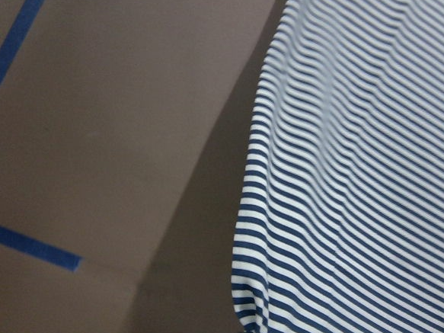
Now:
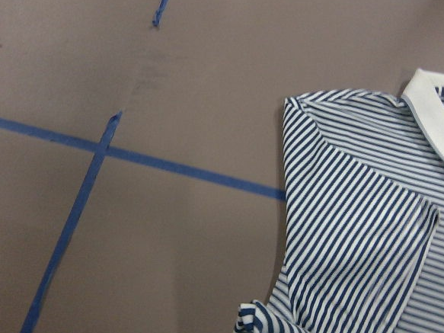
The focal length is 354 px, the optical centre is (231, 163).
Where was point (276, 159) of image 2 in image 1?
out of view
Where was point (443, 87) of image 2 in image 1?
out of view
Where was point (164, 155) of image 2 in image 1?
out of view
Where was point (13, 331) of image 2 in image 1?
out of view
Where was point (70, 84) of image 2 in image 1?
out of view
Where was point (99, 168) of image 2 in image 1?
out of view
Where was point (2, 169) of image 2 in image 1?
out of view
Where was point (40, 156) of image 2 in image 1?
out of view
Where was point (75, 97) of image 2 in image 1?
out of view
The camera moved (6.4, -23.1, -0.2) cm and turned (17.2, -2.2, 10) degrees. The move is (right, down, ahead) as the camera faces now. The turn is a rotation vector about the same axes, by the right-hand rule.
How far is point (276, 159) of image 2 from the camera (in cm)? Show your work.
Same point in image 1: out of view, so can't triangulate
Depth ≈ 34.4 cm
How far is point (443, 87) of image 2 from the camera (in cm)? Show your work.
Same point in image 1: out of view, so can't triangulate
Depth ≈ 37.7 cm
